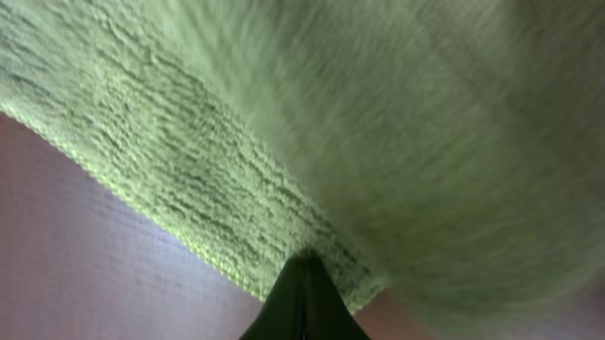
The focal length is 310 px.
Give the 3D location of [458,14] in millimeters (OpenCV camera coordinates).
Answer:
(36, -35, 69)

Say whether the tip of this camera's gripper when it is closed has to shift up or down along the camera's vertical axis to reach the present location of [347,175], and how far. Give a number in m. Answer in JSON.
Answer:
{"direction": "up", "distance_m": 0.033}

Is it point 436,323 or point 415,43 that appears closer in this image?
point 415,43

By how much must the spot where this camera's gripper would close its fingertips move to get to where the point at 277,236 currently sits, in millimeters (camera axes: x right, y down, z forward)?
(-6, -15, -4)

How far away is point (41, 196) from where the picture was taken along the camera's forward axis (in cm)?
9.8

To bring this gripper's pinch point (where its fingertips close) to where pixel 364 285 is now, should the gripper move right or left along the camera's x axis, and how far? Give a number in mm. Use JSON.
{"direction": "right", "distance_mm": 20}

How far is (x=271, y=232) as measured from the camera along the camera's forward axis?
0.298 feet

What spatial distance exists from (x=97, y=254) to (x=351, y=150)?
9.1 cm

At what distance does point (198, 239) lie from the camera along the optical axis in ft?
0.308

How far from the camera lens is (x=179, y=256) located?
9.7cm

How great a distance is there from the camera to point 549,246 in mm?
84

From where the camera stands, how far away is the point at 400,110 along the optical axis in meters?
0.077

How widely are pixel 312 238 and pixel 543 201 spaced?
2.47 inches

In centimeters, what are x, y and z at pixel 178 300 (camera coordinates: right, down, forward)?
(-4.2, 4.5, 10.4)

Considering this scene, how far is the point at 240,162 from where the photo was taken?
8.5cm

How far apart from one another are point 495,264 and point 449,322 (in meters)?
0.025

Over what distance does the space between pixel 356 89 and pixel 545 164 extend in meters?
0.052

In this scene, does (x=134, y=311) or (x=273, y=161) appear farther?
(x=134, y=311)

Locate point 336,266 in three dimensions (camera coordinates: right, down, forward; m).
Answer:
(0.011, 0.030, 0.092)

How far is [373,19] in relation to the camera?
0.233ft

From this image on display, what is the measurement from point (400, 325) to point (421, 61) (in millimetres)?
81

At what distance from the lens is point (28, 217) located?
101 mm

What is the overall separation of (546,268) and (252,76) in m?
0.097

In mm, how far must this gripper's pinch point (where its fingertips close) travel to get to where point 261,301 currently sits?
16

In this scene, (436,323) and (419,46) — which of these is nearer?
(419,46)
